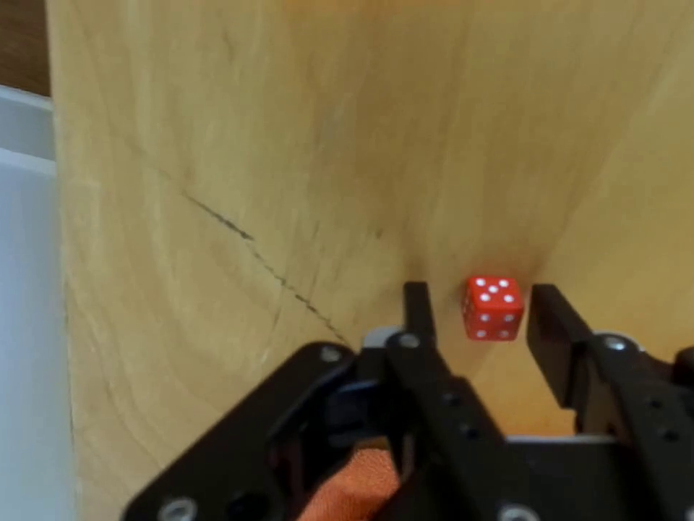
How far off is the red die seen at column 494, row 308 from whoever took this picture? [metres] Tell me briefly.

Approximately 0.161m.

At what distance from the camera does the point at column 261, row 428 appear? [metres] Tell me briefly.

Close to 0.095m.

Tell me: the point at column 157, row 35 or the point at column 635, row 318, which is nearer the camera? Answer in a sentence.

The point at column 157, row 35 sits closer.

